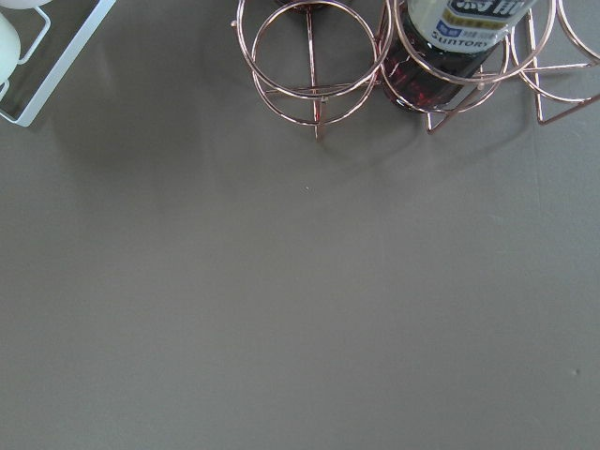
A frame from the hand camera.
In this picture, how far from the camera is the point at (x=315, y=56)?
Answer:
Looks like 36 centimeters.
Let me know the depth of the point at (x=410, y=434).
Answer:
I'd estimate 35 centimeters.
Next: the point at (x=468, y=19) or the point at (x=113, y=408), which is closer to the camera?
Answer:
The nearer one is the point at (x=468, y=19).
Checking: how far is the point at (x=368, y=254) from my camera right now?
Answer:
It's 36 centimeters away.
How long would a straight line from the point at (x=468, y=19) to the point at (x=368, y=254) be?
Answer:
The distance is about 19 centimeters.
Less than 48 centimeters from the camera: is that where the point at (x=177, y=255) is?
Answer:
yep
